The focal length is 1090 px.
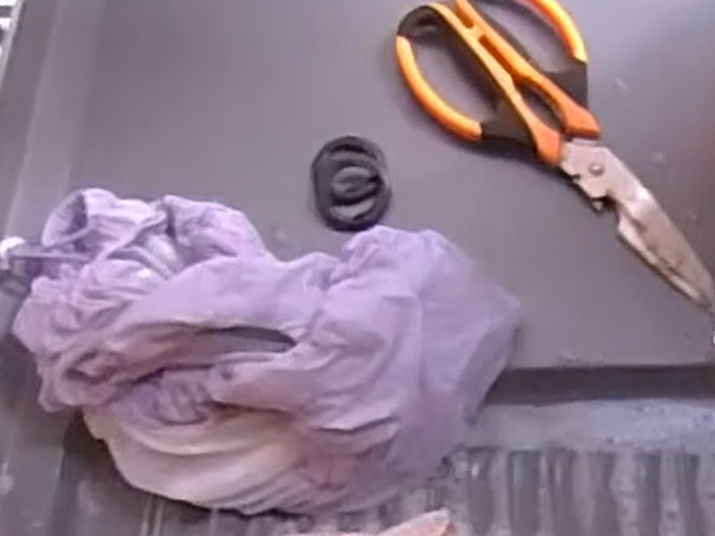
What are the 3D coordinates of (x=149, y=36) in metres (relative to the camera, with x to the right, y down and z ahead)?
(-0.115, -0.131, 0.615)

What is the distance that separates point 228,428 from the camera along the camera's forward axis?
1.511 ft

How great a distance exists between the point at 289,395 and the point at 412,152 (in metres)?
0.151

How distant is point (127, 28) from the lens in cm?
61.3

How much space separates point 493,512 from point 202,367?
0.137 metres

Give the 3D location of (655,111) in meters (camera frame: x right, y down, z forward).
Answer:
(0.148, -0.077, 0.521)

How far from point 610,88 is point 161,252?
0.229 metres

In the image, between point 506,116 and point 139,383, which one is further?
point 506,116

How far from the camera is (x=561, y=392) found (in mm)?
484

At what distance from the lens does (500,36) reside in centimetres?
52.7

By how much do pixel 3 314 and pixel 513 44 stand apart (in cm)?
26.7

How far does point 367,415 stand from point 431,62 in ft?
0.617

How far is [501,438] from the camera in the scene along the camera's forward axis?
19.06 inches

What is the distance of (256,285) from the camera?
0.434 meters

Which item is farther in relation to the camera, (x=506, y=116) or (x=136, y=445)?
(x=506, y=116)

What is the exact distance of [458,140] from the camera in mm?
525

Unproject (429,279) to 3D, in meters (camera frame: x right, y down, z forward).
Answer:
(0.031, 0.004, 0.453)

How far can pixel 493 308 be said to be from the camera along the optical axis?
1.512 feet

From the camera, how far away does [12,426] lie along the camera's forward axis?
50.0 centimetres

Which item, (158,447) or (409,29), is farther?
(409,29)

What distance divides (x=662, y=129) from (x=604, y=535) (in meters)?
0.192
